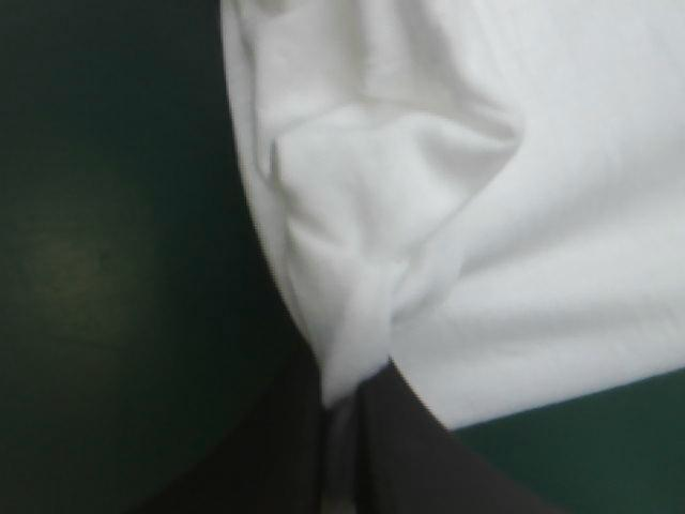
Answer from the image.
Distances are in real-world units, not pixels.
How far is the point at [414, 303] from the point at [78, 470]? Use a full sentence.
Going straight from the point at [414, 303] to the point at [78, 470] covers 102 millimetres.
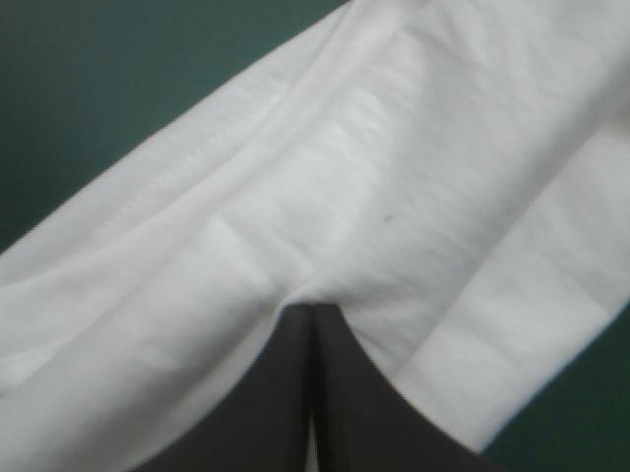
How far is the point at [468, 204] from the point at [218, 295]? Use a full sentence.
Going straight from the point at [468, 204] to the point at [218, 295] covers 65 millimetres.
